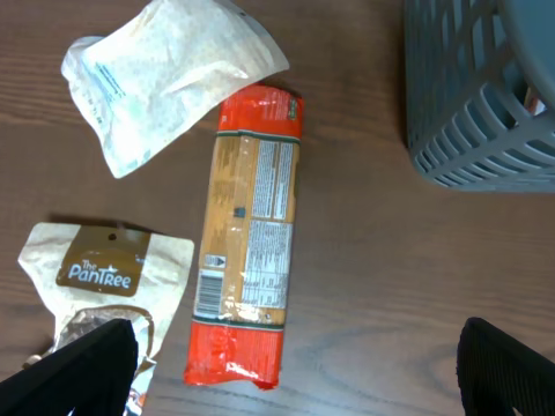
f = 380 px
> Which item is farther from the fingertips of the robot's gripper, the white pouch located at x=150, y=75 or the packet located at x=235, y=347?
white pouch
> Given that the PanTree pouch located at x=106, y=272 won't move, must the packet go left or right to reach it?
left
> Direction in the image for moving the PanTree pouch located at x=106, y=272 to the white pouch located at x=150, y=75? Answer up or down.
up
